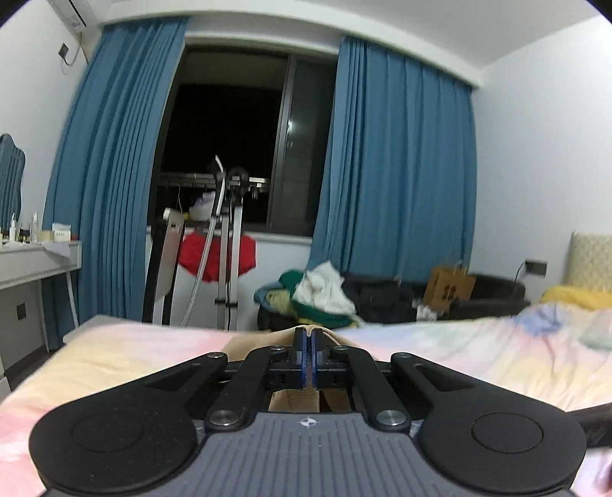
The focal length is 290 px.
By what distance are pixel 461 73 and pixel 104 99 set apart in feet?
9.358

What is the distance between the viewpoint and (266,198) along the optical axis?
2.061m

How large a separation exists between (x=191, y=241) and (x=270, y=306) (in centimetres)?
56.8

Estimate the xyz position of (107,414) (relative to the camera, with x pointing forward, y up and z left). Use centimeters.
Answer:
(5.1, -3.8, 5.1)

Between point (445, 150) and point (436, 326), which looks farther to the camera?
point (445, 150)

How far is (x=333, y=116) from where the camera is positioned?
1753mm

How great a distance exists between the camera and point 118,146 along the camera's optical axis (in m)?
1.569

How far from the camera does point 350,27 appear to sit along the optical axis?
4.976 ft

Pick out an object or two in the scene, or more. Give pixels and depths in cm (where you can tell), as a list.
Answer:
- white desk (34, 264)
- garment (302, 400)
- red cloth (214, 260): 139.6 cm
- brown paper bag (451, 287): 173.2 cm

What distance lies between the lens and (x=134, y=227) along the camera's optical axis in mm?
1644

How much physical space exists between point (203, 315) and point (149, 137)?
1.307 meters

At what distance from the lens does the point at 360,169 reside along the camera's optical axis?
5.969 feet

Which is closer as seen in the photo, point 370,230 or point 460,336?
point 460,336

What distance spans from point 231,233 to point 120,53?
1896 millimetres

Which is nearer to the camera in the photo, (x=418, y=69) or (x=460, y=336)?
(x=460, y=336)

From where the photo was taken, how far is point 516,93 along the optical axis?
1425 millimetres

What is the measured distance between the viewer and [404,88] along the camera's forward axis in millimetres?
1805

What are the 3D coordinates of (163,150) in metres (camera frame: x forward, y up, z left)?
(1.888, 0.879, 1.125)
